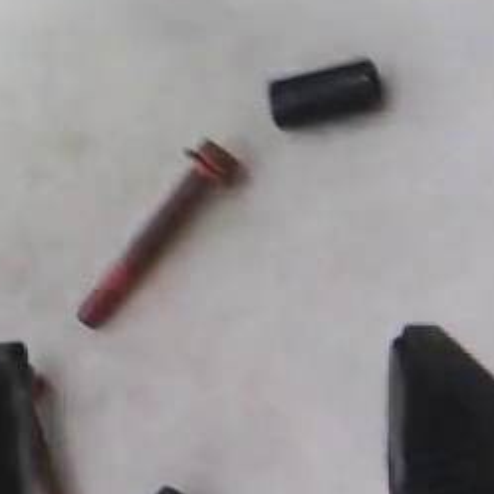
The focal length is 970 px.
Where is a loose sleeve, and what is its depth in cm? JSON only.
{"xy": [328, 94], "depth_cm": 33.6}
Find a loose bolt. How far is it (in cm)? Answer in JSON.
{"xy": [153, 233], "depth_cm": 34.4}
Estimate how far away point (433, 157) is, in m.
0.320
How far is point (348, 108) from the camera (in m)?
0.335
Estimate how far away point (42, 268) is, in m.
0.363
